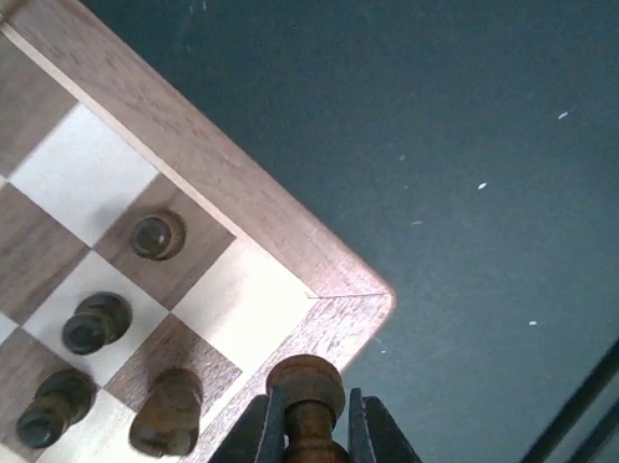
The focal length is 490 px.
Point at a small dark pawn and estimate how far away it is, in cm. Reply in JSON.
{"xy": [60, 405], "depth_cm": 12.8}
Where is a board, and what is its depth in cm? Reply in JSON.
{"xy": [52, 137], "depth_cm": 14.0}
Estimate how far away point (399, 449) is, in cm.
6.7
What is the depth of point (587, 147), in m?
0.202
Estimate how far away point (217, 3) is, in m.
0.170
